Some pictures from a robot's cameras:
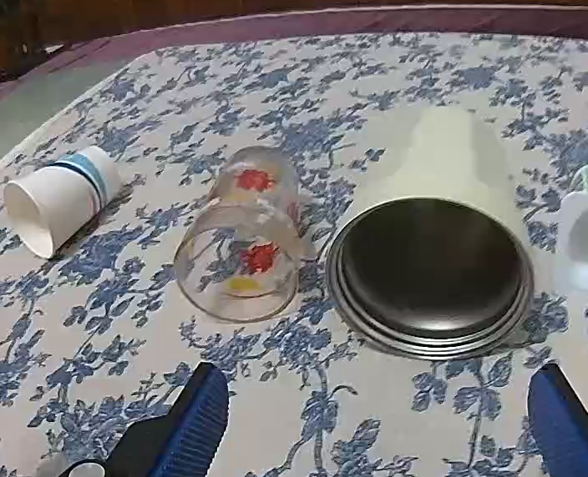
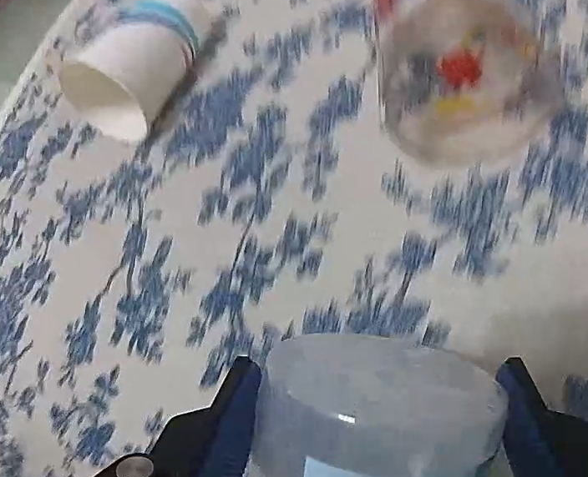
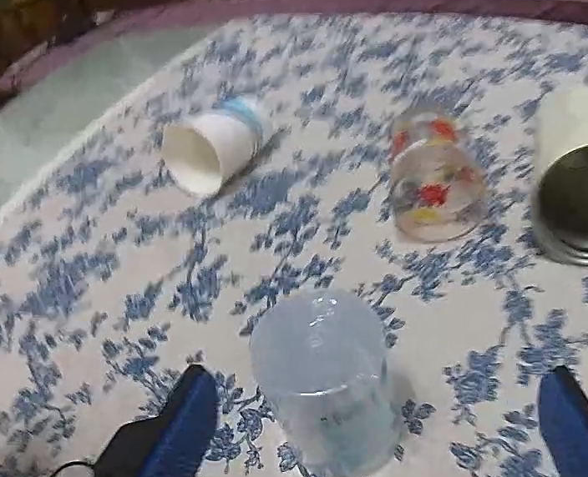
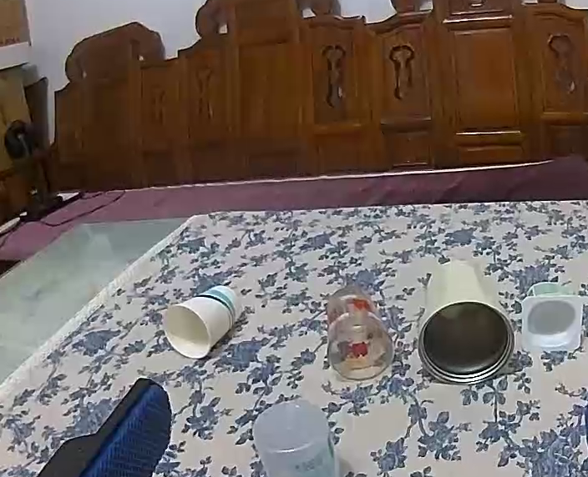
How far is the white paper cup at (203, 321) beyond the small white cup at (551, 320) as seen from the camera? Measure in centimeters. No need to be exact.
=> 11
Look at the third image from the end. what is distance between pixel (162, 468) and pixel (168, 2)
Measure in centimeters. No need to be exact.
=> 28
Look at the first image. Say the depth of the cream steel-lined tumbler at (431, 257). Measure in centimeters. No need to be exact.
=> 24
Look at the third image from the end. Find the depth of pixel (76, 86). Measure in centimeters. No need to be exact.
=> 29
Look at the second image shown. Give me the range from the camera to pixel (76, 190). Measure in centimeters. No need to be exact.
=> 32
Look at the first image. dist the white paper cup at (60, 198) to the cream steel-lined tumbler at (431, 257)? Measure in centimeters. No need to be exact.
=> 28
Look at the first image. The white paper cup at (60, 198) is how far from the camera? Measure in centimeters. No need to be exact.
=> 37
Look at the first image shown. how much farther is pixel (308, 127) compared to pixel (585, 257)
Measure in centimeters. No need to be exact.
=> 23
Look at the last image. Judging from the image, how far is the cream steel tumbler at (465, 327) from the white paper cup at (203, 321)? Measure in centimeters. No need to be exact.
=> 29
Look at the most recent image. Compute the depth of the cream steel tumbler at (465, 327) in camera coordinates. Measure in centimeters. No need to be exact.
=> 47
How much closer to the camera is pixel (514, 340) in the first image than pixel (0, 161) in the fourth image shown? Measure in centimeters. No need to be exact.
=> 166
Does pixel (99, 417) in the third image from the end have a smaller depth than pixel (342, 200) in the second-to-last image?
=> Yes.
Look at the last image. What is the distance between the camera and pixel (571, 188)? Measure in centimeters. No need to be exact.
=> 115
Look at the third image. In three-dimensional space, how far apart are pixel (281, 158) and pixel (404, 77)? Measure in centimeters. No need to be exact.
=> 19
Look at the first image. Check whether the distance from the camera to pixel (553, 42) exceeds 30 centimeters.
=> Yes.
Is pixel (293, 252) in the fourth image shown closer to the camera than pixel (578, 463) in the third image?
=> No.
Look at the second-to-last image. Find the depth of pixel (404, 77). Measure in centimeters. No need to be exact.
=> 55
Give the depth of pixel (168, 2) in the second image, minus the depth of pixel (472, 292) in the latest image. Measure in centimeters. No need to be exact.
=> -16
